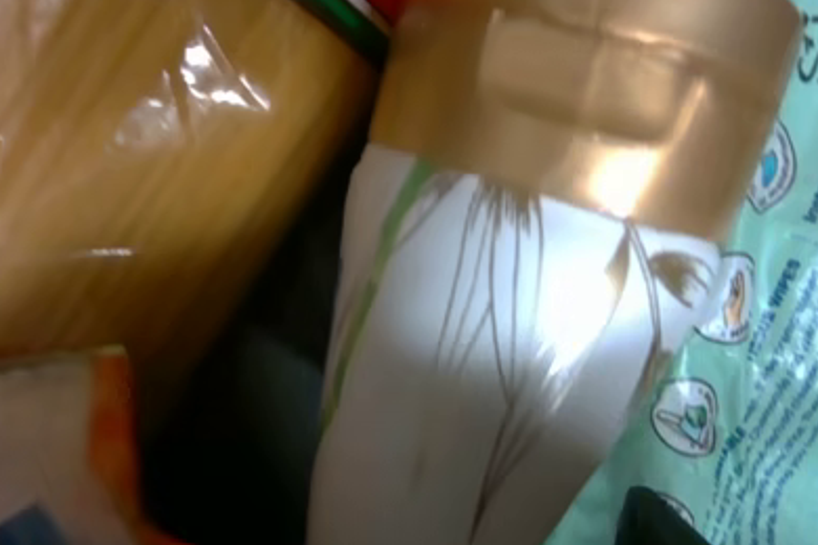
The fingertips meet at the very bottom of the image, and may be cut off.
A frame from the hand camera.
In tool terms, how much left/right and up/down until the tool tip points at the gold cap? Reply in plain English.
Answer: For the TCP to aim directly at the gold cap, the required in-plane correction is 15 mm to the right and 64 mm up.
